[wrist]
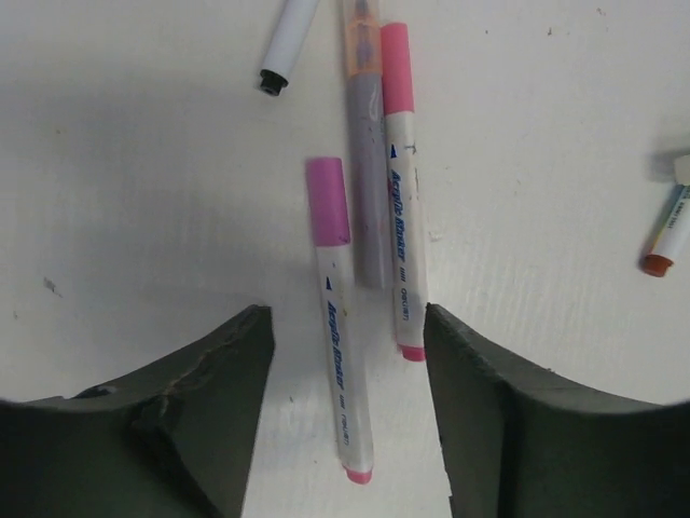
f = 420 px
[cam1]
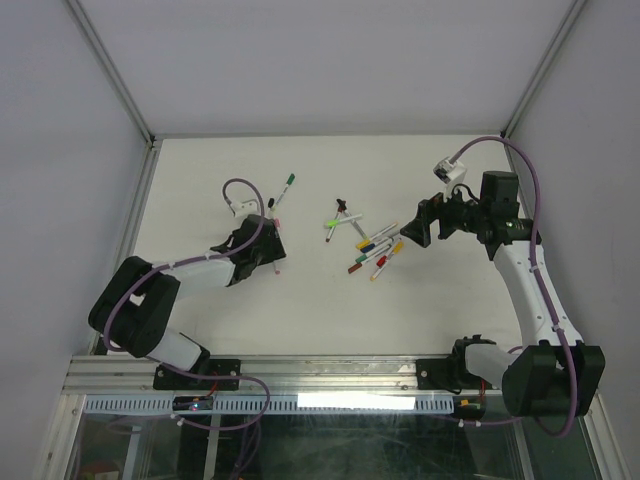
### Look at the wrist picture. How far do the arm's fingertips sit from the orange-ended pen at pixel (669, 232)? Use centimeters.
15.6

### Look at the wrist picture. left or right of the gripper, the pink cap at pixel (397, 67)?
right

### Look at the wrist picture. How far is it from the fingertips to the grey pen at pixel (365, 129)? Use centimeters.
6.5

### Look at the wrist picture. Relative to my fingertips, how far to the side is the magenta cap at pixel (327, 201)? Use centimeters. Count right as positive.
-0.7

